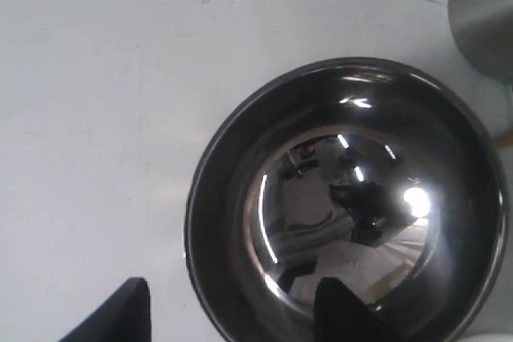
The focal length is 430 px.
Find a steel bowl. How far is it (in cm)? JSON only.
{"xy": [352, 172], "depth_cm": 16.7}
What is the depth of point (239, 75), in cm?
21.0
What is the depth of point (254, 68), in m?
0.211
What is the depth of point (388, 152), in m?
0.166
